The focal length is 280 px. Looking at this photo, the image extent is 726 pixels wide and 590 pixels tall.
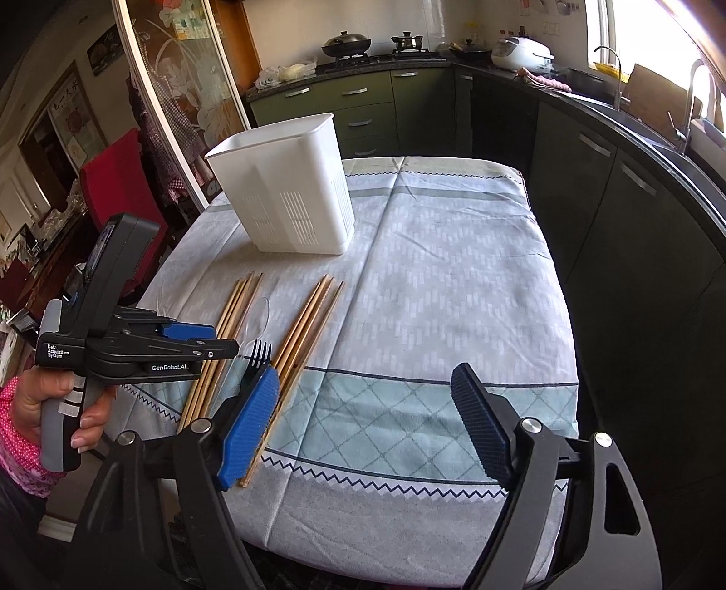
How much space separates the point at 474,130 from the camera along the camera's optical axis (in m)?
1.27

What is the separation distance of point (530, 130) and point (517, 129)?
103 millimetres

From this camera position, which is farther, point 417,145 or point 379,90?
point 417,145

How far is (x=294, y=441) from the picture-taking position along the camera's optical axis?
211 mm

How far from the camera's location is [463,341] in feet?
0.79

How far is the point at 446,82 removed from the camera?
127.2 cm

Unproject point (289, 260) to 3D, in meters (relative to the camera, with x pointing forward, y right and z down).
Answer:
(0.347, -0.091, -0.050)

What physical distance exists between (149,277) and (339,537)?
1.29 m

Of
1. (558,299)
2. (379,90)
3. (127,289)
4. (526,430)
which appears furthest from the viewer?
(379,90)

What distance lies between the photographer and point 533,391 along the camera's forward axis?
198 mm

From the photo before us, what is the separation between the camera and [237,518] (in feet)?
0.56

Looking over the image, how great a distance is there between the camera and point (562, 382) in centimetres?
19.5

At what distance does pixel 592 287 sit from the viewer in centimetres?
66.4

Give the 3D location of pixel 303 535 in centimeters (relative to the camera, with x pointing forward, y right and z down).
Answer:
(15.8, -4.5, 18.6)

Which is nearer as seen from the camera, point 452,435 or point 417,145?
point 452,435

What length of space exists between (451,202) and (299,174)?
0.22m

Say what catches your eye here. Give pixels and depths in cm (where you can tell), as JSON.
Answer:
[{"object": "pink sleeve", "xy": [27, 463]}, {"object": "red chair", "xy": [118, 180]}, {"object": "white slotted utensil holder", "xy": [291, 191], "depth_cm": 26.6}, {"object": "table", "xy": [453, 280], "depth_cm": 28.3}]

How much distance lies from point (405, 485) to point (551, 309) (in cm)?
21.7
